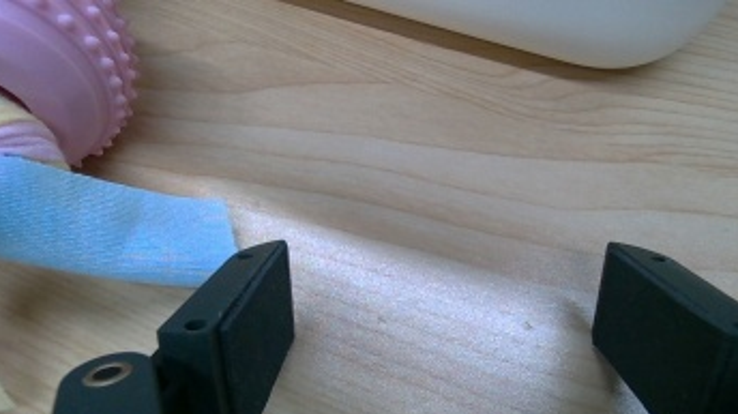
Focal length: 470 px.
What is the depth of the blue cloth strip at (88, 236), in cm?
10.0
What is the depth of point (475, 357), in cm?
10.1
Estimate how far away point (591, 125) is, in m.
0.13
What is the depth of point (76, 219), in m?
0.09
